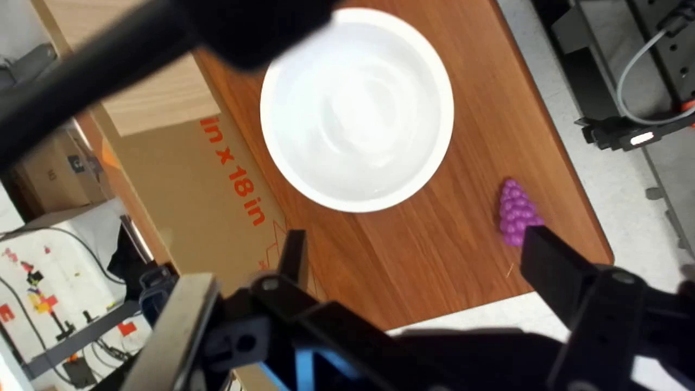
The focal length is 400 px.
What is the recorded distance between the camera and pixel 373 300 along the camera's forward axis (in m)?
0.552

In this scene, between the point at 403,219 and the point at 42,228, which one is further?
the point at 42,228

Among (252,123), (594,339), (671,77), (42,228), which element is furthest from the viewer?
(42,228)

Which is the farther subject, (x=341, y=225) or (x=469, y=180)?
(x=341, y=225)

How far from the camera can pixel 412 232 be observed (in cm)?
51.0

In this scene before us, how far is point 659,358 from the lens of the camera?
115 mm

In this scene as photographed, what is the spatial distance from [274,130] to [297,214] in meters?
0.140

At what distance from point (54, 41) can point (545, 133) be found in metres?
0.520

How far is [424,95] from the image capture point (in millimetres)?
435

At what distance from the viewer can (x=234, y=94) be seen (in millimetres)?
548

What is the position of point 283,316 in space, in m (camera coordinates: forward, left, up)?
(0.099, 0.016, -0.030)

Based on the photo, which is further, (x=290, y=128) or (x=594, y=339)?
(x=290, y=128)

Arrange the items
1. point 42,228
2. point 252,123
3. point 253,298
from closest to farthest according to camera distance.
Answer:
point 253,298 → point 252,123 → point 42,228

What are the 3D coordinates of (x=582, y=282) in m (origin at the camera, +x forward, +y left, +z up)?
(0.124, -0.073, -0.027)

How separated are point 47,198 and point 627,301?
187.6 cm

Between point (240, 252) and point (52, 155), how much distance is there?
1367mm

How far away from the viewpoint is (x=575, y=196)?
0.444m

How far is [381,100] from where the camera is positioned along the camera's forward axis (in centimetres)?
47.5

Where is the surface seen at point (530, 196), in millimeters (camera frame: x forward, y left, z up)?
(459, -210, 1)

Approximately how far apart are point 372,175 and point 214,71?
26.4 cm

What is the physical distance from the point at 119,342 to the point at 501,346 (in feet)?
6.996

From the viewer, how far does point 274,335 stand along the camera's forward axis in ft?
0.373

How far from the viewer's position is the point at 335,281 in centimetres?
56.7
